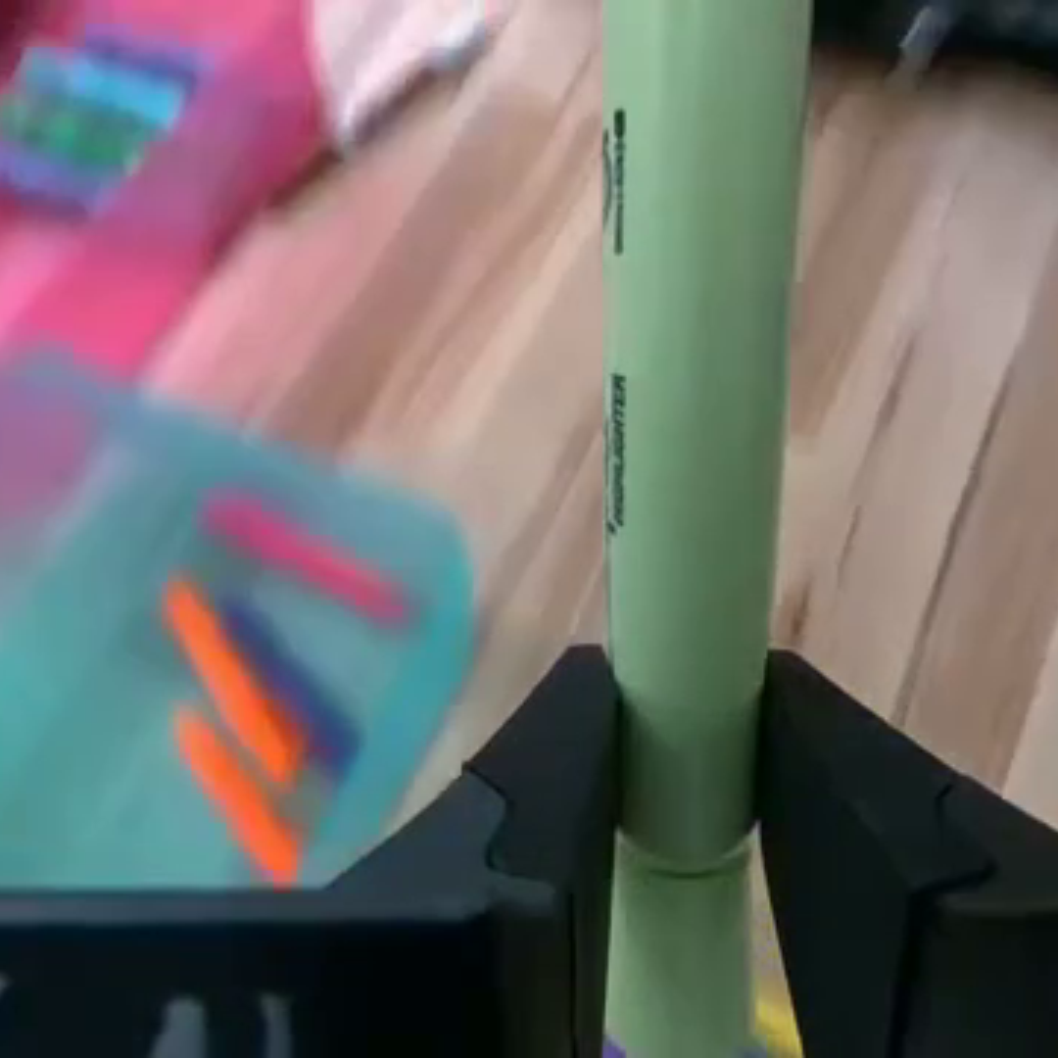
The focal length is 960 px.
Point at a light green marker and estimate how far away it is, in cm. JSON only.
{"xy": [703, 119], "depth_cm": 7.5}
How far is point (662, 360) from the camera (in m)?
0.08
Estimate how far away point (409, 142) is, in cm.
42.0
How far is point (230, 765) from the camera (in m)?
0.32
